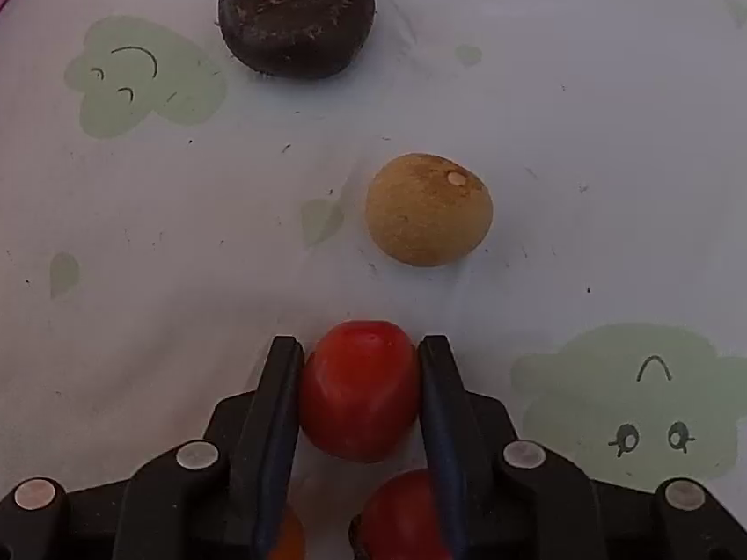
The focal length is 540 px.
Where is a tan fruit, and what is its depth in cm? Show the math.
Location: (425, 207)
Opposite edges: (368, 191), (487, 231)
Size in the image = √((487 − 368)² + (231 − 191)²) = 126 px
Actual size ≈ 2.8 cm
Depth = focal length × actual size / size in the image = 540 × 2.8 / 126 = 12.0 cm
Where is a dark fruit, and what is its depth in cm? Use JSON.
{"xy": [298, 5], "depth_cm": 13.8}
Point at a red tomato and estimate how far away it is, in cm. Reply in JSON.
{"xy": [362, 370], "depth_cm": 10.4}
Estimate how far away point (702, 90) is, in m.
0.137
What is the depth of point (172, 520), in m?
0.062
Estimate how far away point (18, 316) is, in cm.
13.6
